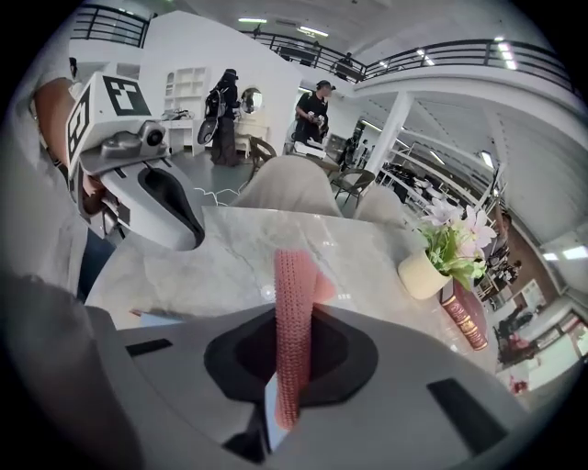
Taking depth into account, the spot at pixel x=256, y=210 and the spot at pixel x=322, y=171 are 35 centimetres apart.
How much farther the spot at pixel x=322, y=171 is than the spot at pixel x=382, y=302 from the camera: 31 centimetres.
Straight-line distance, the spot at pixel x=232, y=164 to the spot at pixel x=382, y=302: 297 centimetres.
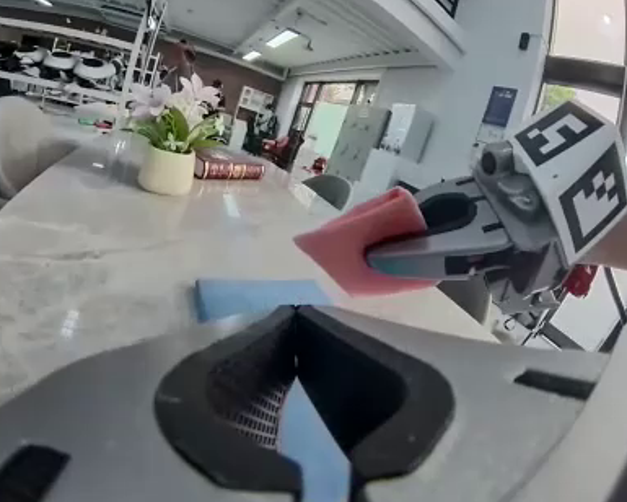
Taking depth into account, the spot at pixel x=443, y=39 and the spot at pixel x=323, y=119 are 270 centimetres apart.
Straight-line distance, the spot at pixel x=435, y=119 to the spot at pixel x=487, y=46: 116 centimetres.
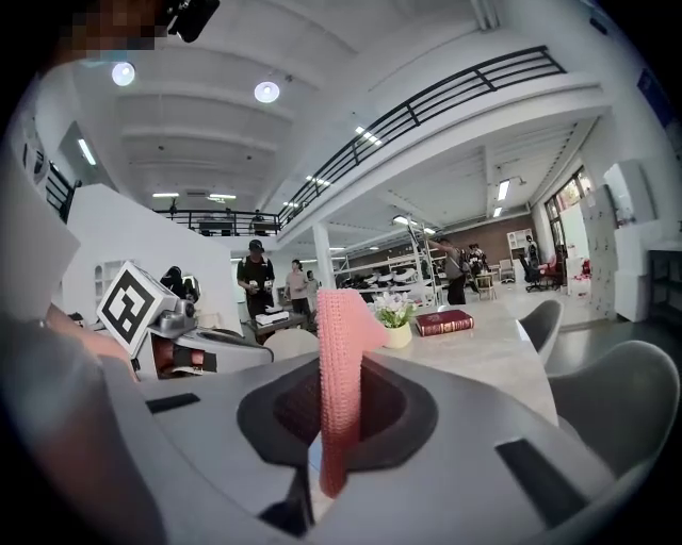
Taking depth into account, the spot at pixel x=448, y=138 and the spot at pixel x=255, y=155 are 464 centimetres apart.
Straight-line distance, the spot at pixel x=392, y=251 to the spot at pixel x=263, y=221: 490 centimetres.
